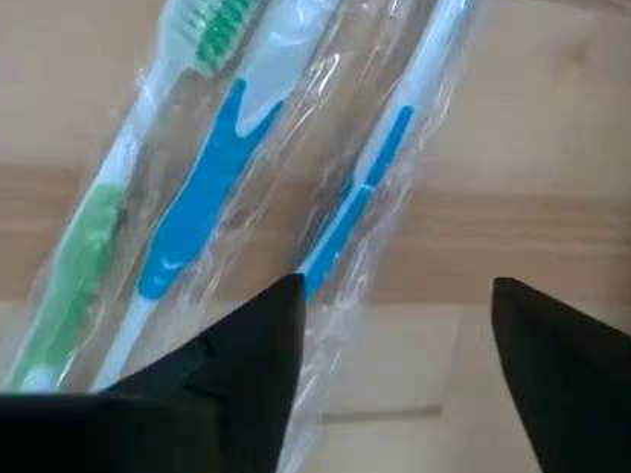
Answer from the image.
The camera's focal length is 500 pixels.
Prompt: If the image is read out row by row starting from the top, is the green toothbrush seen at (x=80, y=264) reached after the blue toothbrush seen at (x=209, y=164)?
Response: Yes

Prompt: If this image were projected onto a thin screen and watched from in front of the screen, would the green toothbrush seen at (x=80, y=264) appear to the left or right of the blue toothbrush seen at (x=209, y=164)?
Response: Left

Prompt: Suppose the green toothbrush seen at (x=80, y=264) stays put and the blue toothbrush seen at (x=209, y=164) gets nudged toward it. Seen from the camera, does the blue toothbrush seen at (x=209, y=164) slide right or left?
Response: Left

